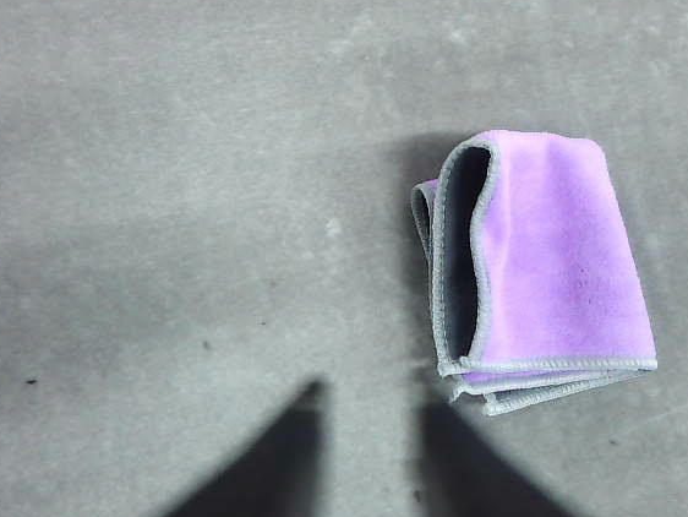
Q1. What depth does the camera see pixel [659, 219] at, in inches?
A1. 13 inches.

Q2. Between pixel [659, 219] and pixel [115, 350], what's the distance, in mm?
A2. 315 millimeters.

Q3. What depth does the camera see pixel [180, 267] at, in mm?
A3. 273 millimeters.

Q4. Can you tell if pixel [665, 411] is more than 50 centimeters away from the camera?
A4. Nope.

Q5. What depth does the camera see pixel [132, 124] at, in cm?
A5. 28 centimeters.

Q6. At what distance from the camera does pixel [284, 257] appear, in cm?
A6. 28 centimeters.

